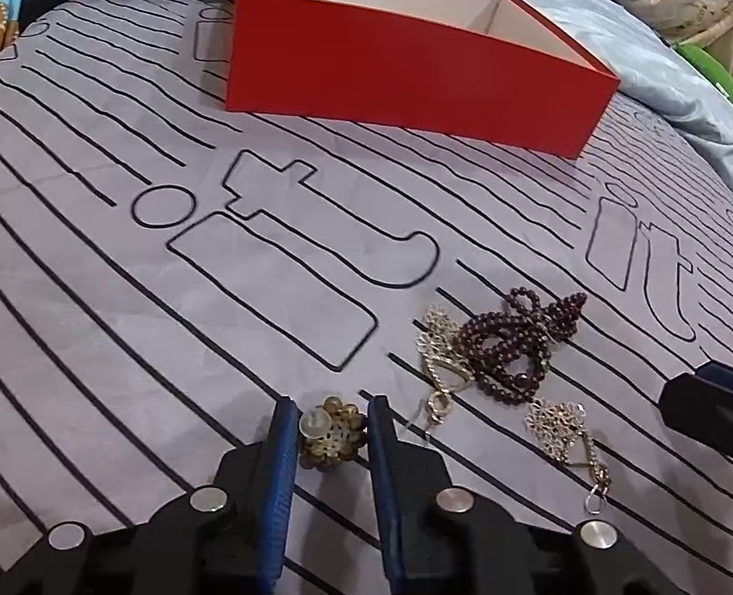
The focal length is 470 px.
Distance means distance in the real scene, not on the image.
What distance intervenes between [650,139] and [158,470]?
460 mm

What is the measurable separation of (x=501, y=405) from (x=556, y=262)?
3.42 inches

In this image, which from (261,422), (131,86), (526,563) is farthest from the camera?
(131,86)

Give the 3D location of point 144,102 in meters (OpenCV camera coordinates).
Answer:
(-0.111, -0.099, 0.207)

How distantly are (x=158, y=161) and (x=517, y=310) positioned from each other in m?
0.161

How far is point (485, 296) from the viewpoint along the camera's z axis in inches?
7.28

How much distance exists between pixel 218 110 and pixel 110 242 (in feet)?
0.335

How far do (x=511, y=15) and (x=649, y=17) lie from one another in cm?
106.7

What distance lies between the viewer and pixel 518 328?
173 millimetres

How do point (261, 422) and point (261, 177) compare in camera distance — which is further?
point (261, 177)

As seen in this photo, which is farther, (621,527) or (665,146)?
(665,146)

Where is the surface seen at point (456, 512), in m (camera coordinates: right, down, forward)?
(0.016, 0.038, 0.077)

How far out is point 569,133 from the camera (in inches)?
10.59

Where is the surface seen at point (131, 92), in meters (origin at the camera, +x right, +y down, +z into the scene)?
(-0.122, -0.108, 0.210)

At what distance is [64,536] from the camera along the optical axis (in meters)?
0.063

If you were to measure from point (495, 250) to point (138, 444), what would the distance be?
0.161 m

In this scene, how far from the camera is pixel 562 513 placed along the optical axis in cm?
13.5

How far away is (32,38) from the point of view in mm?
231

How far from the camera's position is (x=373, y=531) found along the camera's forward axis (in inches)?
4.71

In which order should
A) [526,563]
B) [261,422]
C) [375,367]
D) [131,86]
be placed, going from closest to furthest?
[526,563]
[261,422]
[375,367]
[131,86]

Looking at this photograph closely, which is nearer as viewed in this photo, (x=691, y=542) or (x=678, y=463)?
(x=691, y=542)

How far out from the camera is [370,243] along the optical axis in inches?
7.29

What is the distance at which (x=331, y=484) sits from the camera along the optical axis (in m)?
0.125
